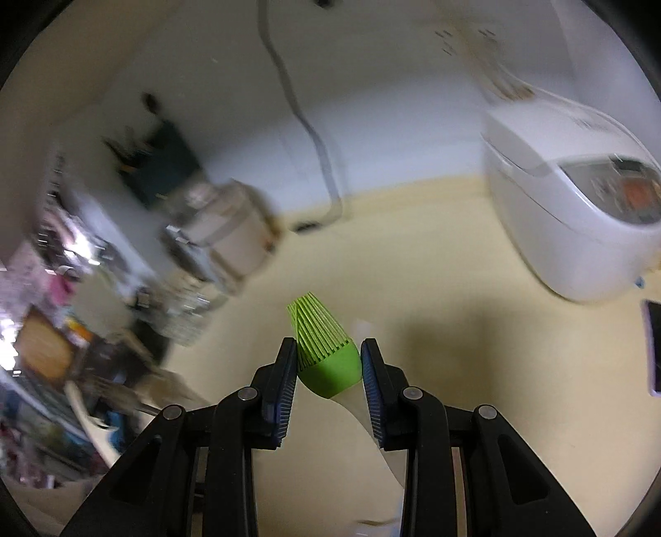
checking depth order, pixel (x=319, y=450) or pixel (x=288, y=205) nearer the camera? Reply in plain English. Should be pixel (x=319, y=450).
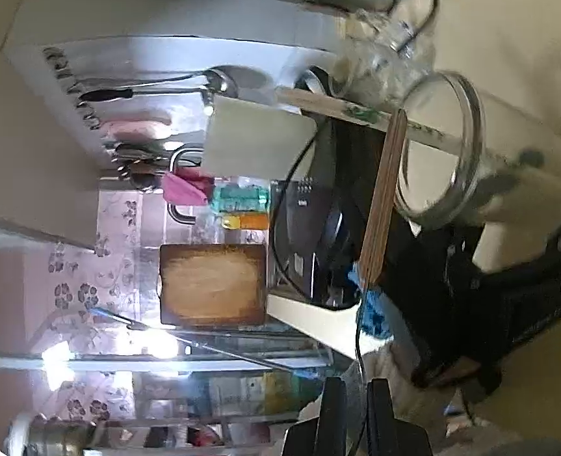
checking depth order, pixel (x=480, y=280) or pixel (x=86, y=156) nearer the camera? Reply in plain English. Should be pixel (x=480, y=280).
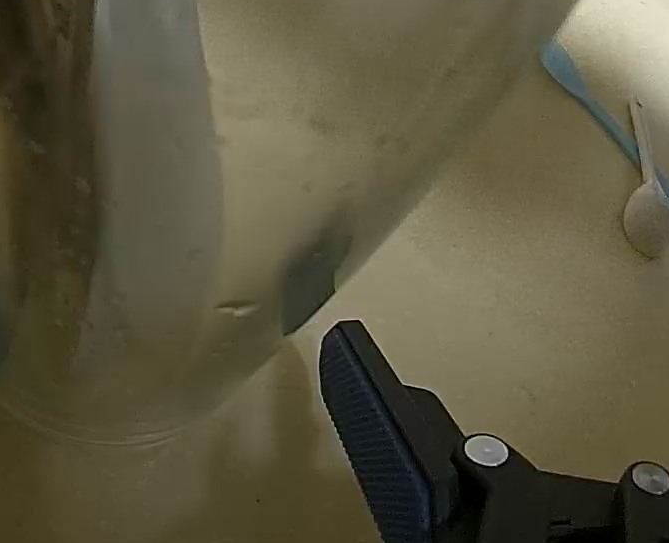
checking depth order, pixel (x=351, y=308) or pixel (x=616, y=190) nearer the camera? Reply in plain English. Should be pixel (x=351, y=308).
